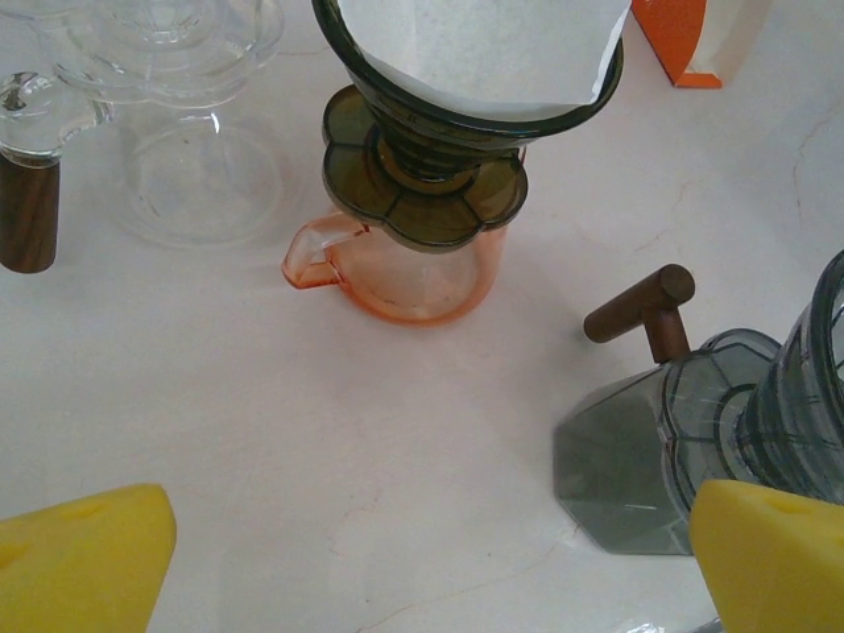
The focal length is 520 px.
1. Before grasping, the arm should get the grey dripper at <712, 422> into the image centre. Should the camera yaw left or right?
Right
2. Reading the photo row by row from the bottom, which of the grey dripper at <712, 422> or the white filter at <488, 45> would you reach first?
The grey dripper
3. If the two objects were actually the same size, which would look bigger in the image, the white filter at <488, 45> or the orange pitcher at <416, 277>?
The white filter
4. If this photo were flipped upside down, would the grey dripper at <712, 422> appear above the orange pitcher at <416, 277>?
Yes
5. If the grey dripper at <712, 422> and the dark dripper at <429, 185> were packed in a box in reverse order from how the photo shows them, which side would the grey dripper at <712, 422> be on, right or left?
Left
